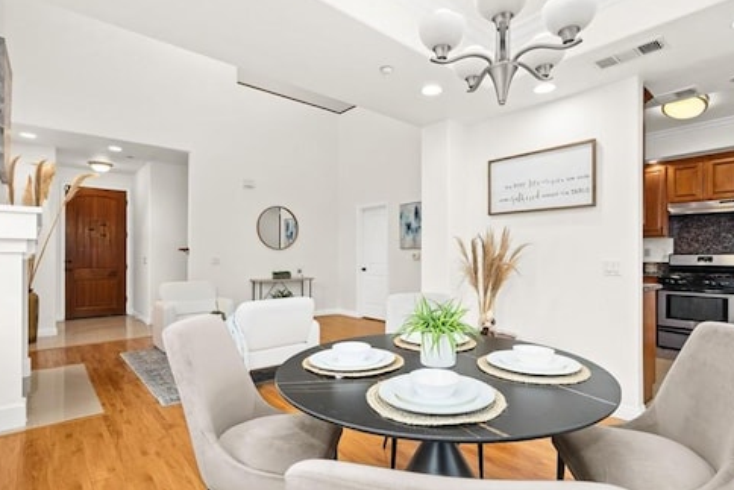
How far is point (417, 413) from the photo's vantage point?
3.55 feet

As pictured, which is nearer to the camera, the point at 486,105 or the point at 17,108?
the point at 486,105

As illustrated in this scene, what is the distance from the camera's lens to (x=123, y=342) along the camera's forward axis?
17.4 feet

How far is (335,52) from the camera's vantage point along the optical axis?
259 centimetres

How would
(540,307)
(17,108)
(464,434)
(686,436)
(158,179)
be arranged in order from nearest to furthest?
(464,434)
(686,436)
(540,307)
(17,108)
(158,179)

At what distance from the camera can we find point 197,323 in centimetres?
160

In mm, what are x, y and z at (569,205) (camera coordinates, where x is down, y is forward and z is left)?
(-307, 3109, -1599)

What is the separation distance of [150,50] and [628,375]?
268 inches

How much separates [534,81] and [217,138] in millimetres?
5036

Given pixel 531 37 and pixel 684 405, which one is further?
pixel 531 37

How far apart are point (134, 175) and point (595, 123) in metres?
7.70

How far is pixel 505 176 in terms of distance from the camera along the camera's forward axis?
3585mm

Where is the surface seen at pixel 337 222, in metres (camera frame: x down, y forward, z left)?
(-0.43, 7.93, 0.55)

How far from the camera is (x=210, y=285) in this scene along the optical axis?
5.75 m

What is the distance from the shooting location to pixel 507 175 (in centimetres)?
357

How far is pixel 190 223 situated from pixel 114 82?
2038mm

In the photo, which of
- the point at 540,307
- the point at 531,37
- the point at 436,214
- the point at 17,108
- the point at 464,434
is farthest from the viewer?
the point at 17,108

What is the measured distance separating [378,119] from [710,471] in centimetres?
663

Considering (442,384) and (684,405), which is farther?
(684,405)

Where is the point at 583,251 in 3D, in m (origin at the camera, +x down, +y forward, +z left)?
(0.05, 3.04, -1.68)

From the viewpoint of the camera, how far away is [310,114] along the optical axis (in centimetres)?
755

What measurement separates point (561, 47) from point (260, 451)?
186cm

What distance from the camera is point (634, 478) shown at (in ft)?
3.80
